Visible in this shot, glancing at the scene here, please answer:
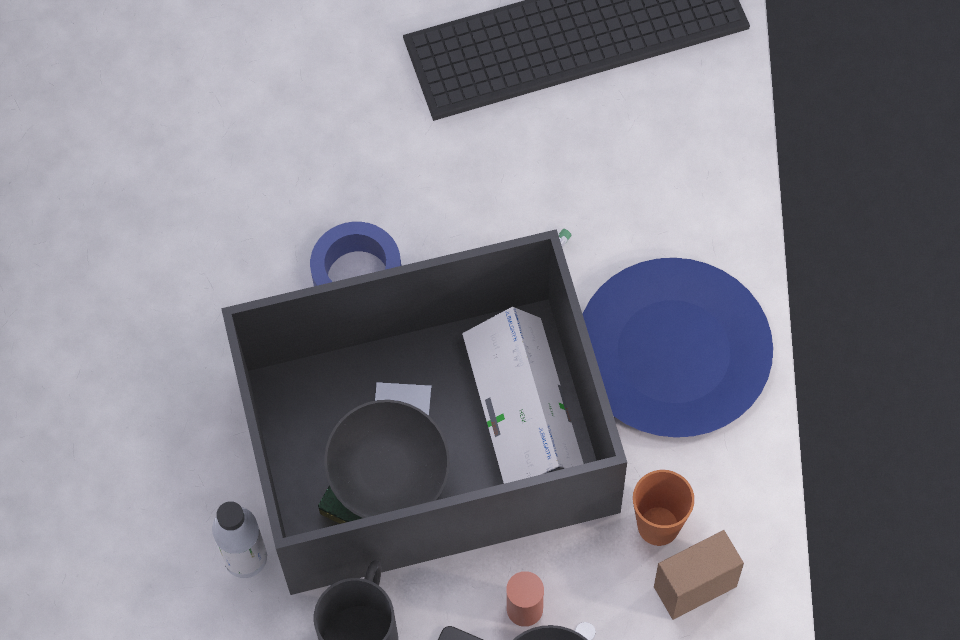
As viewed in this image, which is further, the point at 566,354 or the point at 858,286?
the point at 858,286

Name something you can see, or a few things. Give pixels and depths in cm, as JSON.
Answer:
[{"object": "bottle", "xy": [239, 540], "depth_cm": 242.5}, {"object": "cylinder", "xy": [525, 598], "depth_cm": 243.6}]

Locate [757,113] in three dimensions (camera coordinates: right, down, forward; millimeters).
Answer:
(357, -265, 2777)

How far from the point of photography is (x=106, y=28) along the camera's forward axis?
2845mm

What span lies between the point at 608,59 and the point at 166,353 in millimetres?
684

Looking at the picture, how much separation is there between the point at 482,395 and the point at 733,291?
0.346m

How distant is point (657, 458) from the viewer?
2.583m

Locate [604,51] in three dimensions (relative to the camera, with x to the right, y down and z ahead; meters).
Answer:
(0.161, -0.348, 2.799)

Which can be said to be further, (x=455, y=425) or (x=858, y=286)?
(x=858, y=286)

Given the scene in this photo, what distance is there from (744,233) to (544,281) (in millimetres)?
275

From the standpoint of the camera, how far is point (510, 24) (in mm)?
2818

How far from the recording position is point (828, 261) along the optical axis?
336.4 centimetres

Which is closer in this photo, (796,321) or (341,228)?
(341,228)

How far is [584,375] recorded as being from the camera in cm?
250.7

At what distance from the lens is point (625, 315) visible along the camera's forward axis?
2.655 metres

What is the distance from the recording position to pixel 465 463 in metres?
2.581

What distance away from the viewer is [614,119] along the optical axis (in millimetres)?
2777

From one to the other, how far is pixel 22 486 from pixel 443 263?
574 millimetres
